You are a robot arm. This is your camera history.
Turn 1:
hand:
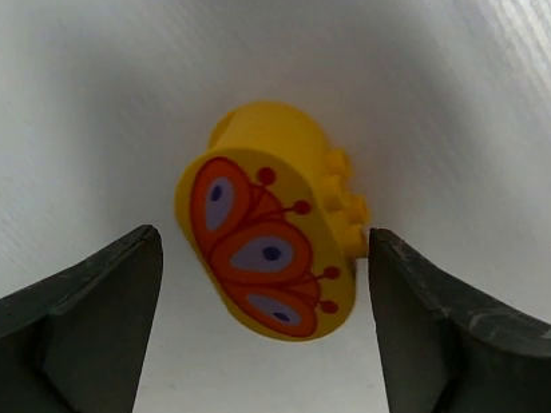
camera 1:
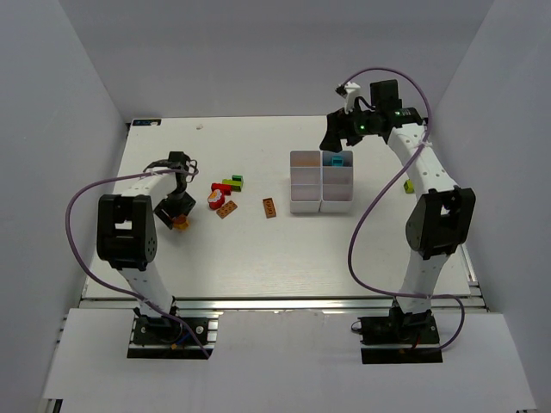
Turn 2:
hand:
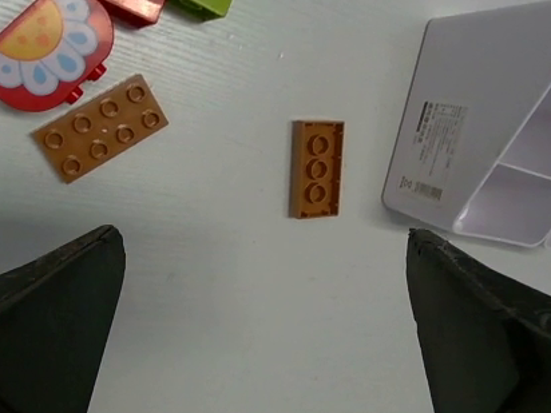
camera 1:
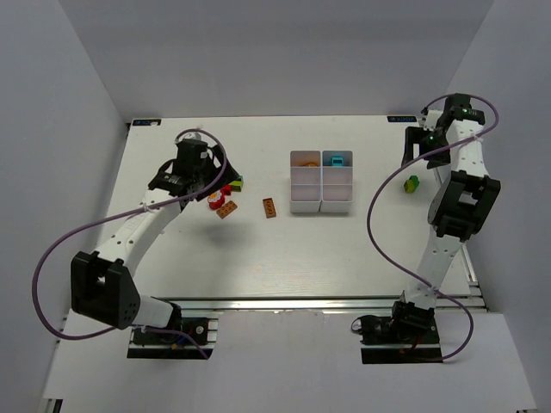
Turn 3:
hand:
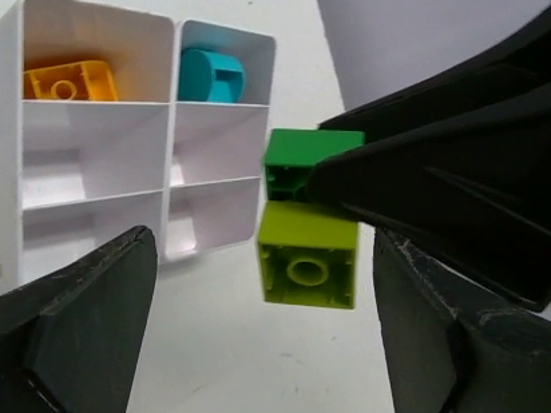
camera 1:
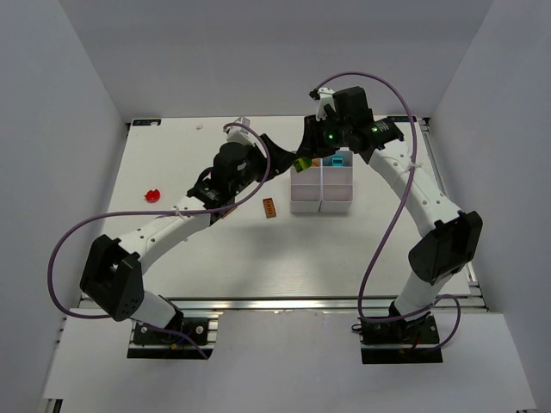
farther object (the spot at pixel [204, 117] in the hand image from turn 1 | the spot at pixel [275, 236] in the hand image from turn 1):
The spot at pixel [204, 117] in the hand image from turn 1
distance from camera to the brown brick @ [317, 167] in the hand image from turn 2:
34.6 cm
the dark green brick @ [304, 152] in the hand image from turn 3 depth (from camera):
17.0 cm
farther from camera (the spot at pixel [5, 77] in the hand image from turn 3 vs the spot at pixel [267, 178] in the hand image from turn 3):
The spot at pixel [5, 77] in the hand image from turn 3
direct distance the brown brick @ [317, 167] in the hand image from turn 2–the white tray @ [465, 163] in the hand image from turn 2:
9.3 cm
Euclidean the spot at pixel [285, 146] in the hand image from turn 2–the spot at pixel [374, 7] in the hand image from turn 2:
11.2 cm
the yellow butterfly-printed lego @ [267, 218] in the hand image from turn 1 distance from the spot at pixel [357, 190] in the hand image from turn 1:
4.0 cm
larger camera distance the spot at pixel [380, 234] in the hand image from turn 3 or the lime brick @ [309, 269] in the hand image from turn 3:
The lime brick @ [309, 269] in the hand image from turn 3
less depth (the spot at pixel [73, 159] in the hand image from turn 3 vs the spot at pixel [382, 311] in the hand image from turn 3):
The spot at pixel [382, 311] in the hand image from turn 3
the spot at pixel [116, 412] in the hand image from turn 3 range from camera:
11.9 cm
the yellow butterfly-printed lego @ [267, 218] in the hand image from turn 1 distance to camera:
13.0 cm
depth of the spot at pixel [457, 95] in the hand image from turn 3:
17.2 cm
